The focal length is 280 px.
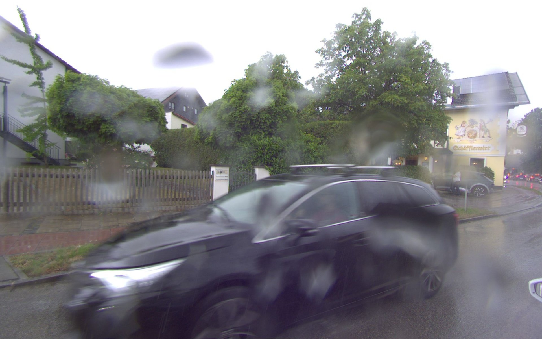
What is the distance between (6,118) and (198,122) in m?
14.4

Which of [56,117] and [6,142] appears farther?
[6,142]

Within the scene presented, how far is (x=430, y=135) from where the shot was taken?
45.2 feet

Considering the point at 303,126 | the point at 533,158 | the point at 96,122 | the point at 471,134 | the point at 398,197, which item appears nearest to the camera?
the point at 398,197

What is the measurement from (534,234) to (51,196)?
13.0 metres

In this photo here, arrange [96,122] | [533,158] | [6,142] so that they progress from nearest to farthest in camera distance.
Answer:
[96,122] < [6,142] < [533,158]

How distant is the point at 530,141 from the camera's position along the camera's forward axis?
68.2 m

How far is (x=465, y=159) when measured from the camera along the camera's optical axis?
79.7 ft

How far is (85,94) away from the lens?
962 centimetres

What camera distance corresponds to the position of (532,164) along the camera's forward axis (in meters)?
72.4

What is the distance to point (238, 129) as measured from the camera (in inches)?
379

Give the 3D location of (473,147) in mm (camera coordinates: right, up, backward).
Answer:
(17278, 2036, -23952)

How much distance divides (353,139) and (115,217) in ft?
30.6

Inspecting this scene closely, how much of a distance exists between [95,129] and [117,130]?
4.31ft

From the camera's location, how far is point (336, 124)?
38.7 feet

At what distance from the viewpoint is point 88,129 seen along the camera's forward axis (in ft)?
35.9

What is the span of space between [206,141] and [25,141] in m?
12.7

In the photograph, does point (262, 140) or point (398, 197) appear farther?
point (262, 140)

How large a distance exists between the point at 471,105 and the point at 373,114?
569 inches

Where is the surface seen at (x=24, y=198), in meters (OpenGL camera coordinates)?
(-5.66, -0.58, -6.34)

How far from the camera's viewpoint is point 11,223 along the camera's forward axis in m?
6.14

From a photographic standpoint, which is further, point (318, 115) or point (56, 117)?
point (318, 115)

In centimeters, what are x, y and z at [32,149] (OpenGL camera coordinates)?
(-1242, 111, -1432)
